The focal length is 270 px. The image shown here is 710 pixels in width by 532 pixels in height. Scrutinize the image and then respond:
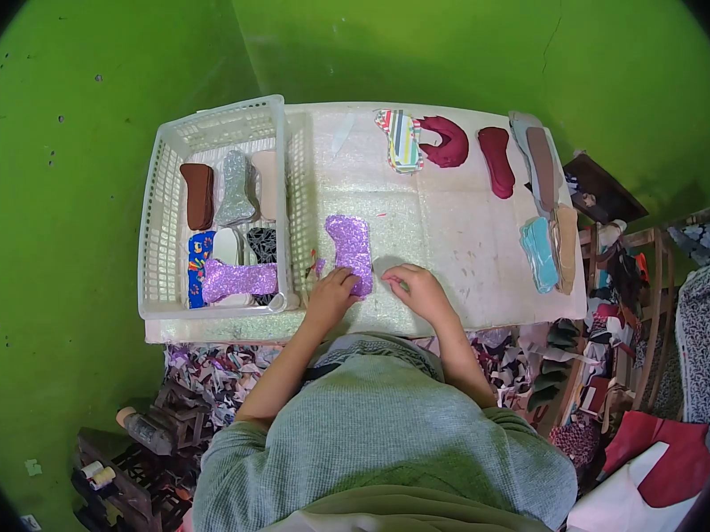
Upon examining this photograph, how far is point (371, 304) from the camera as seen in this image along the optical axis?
1.825 ft

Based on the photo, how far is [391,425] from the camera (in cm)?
21.4

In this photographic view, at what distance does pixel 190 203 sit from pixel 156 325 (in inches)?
11.91

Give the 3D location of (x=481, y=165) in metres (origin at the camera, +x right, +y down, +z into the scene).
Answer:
(0.325, -0.259, 0.617)

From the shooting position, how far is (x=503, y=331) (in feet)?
3.702

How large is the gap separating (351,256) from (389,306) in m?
0.129

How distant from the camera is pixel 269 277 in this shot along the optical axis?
0.523 metres

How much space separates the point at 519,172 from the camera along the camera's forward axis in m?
0.620

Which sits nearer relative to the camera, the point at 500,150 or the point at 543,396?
the point at 500,150

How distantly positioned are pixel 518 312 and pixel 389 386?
468 mm

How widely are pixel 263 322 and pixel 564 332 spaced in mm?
1305

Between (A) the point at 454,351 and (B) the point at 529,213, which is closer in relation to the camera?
(A) the point at 454,351

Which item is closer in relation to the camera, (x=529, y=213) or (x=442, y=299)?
(x=442, y=299)

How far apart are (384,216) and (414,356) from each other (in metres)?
0.307

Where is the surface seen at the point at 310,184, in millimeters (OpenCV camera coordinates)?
(-100, -182, 591)

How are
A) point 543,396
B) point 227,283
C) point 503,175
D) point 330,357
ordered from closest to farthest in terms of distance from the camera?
point 330,357
point 227,283
point 503,175
point 543,396

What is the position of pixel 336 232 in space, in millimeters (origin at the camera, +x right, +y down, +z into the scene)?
(-40, -69, 569)

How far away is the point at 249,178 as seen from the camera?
57.3 cm

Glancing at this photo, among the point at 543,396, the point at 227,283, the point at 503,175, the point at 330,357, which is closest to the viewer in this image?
the point at 330,357

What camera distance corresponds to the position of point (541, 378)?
982 millimetres

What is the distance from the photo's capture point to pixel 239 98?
1009mm

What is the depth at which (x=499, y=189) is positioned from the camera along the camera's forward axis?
58.7cm

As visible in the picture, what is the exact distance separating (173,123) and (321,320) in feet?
1.776
